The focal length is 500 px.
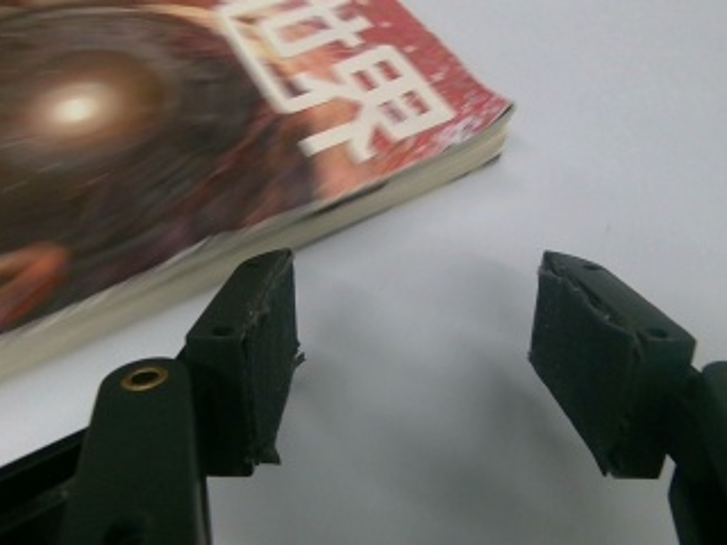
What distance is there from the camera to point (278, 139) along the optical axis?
0.433 ft

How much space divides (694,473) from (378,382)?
6.5cm

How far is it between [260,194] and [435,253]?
0.156 ft

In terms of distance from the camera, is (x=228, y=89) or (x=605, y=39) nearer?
(x=228, y=89)

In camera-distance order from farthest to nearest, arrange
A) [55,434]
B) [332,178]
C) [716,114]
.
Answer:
[716,114] → [332,178] → [55,434]

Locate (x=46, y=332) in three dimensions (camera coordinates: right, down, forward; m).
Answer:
(-0.069, 0.013, 0.108)

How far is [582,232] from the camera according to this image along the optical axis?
13.6 centimetres

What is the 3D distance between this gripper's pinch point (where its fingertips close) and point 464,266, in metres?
0.02

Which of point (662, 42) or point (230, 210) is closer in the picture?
point (230, 210)

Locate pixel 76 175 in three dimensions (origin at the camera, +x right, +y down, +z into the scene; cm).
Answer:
(-7.1, -2.4, 12.4)

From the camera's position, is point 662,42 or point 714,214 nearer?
point 714,214

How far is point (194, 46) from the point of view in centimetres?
14.8

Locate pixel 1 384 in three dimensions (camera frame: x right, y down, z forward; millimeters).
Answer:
(-80, 25, 111)

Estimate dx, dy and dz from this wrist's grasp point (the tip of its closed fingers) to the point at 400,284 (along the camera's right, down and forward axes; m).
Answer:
(-0.002, -0.003, 0.014)

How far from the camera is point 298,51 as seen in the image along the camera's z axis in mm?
150

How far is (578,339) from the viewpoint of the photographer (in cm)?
8.2

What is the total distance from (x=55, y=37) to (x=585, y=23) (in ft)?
0.59

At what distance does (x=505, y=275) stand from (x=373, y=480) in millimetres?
61

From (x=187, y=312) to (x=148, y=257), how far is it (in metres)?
0.02

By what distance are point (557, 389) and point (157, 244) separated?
0.09m

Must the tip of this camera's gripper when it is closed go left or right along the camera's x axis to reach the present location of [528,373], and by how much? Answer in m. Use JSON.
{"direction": "right", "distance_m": 0.027}

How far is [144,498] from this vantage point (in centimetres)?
4.8

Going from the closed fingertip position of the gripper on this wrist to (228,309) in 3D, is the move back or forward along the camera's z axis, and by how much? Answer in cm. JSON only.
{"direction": "back", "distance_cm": 3.7}

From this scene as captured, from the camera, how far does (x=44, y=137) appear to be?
130 millimetres

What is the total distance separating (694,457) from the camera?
63mm

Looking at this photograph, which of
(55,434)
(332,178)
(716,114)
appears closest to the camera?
(55,434)

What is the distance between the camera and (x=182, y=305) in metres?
0.10
